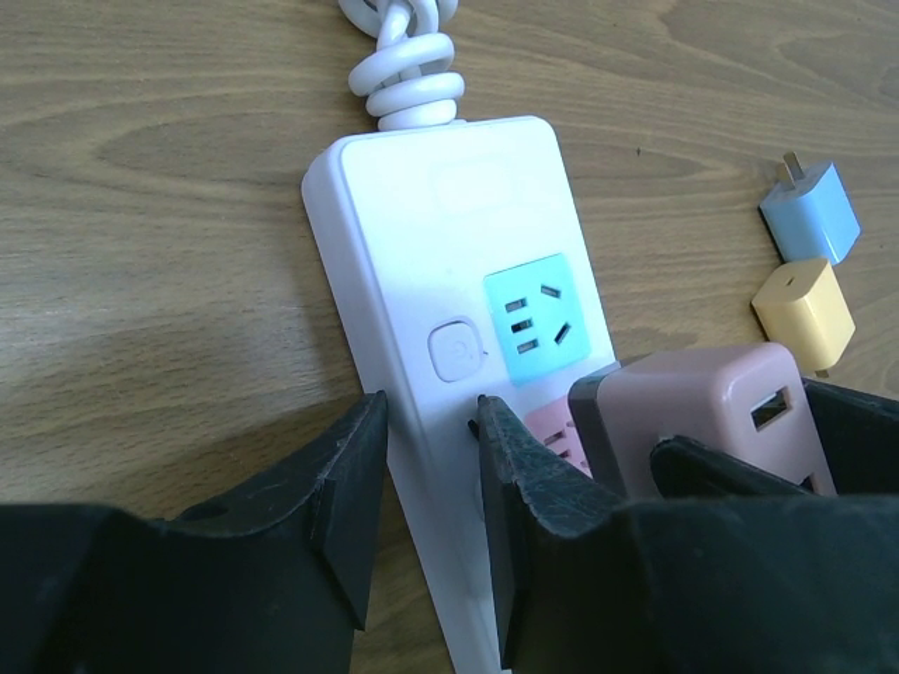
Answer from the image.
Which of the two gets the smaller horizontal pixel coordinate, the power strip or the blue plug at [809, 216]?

The power strip.

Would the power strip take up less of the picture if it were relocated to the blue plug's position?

Yes.

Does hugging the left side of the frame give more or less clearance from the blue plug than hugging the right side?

More.

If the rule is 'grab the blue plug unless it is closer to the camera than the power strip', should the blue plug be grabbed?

Yes.

